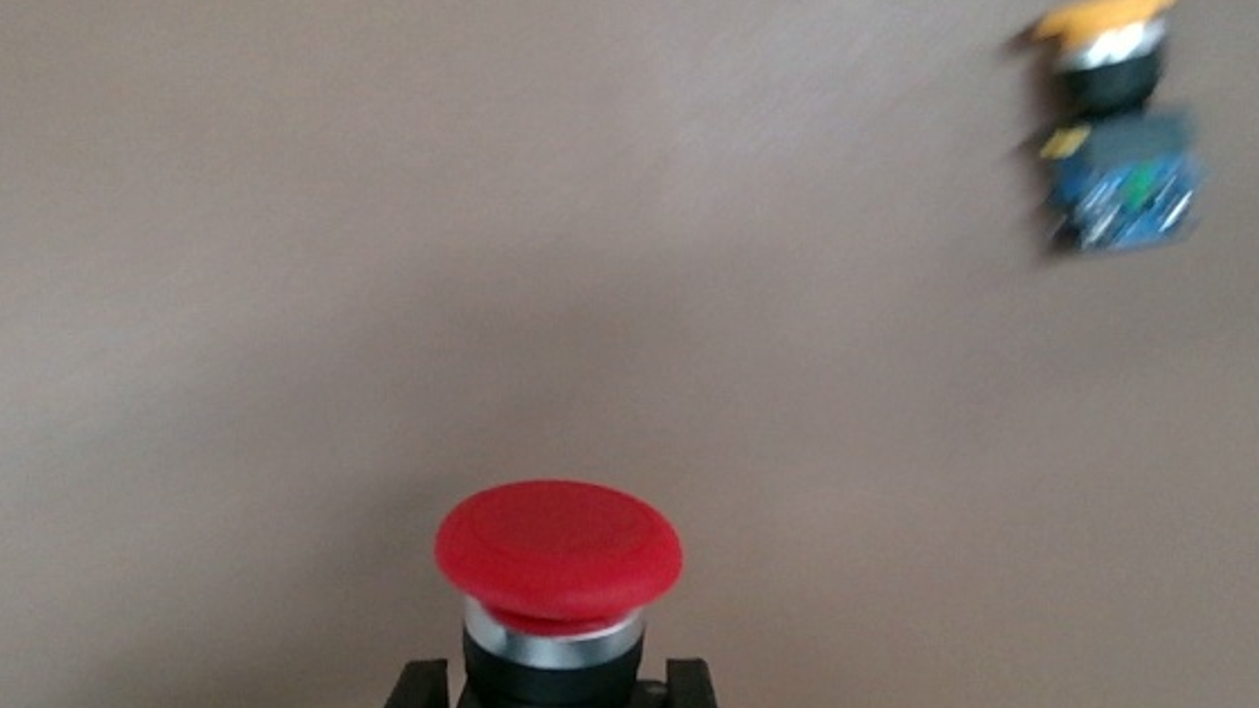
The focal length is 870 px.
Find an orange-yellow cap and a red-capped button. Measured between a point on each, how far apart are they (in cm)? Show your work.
Orange-yellow cap: pixel (1080, 23), depth ≈ 27.4 cm
Red-capped button: pixel (558, 558), depth ≈ 13.4 cm
Gap in the image plane ≈ 21.2 cm
Depth gap = 27.4 - 13.4 = 14.0 cm
Straight-line distance = sqrt(gap in the image plane^2 + depth gap^2) = sqrt(21.2^2 + 14.0^2) = 25.4 cm
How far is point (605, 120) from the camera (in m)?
0.304
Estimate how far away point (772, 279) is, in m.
0.315
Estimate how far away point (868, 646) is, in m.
0.349
